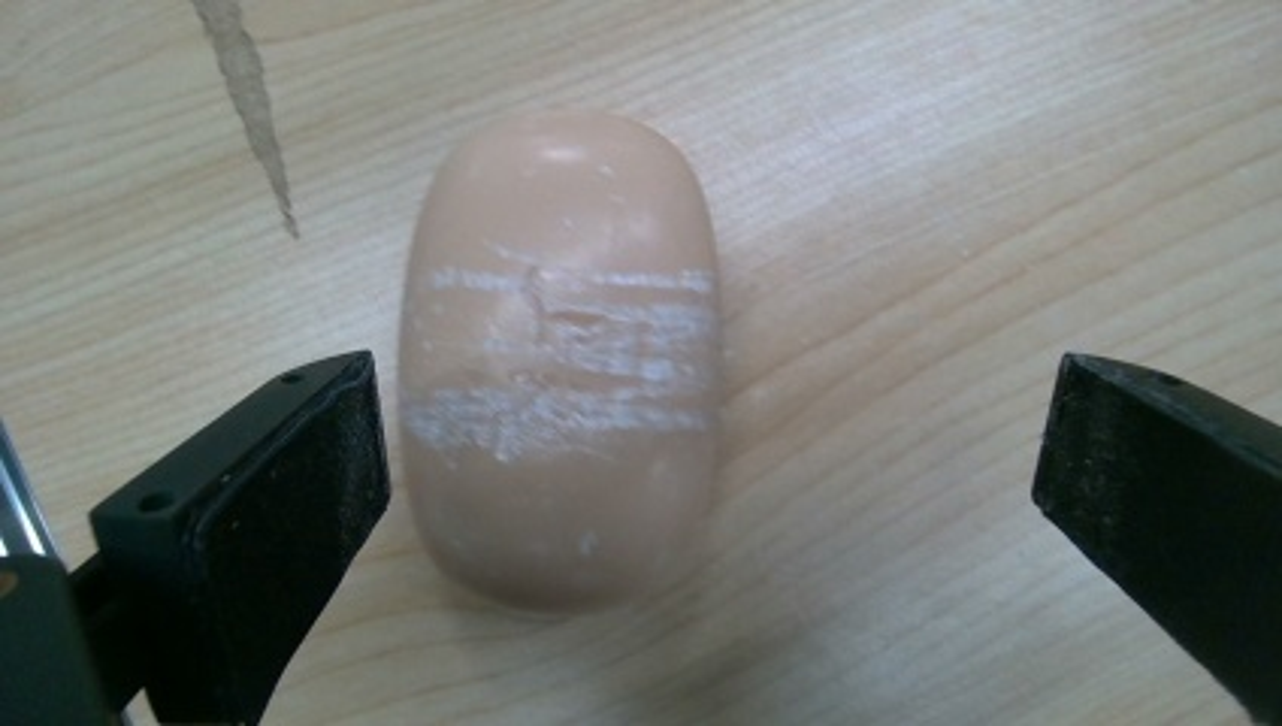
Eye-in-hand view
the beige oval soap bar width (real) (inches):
2.2
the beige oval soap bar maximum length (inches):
3.5
